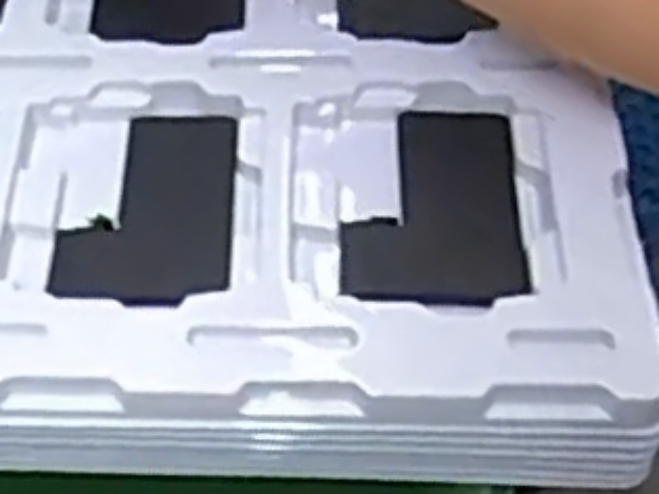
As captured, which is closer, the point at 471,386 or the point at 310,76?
the point at 471,386

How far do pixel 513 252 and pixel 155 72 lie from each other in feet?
0.463

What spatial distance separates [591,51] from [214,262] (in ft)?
0.447

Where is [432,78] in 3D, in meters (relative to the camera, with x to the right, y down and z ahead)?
(0.035, -0.058, 0.451)

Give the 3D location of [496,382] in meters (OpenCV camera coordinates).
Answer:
(0.047, 0.038, 0.370)

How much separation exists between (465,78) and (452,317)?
0.099m

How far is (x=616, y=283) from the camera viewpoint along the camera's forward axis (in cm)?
39.3

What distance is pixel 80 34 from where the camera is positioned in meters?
0.464

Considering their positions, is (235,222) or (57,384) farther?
(235,222)

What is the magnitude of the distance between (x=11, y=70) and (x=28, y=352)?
125 mm

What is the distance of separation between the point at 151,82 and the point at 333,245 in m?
0.095

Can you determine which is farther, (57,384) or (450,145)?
(450,145)

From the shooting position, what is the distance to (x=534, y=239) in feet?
1.353

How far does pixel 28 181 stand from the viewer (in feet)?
1.398

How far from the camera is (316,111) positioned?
1.457 feet

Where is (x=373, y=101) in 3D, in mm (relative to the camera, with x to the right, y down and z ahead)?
(15, -50, 449)

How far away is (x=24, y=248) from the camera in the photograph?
406 mm

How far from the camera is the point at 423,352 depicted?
378mm

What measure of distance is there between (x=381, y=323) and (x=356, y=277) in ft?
0.069

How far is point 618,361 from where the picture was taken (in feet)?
1.237

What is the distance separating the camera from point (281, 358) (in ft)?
1.226
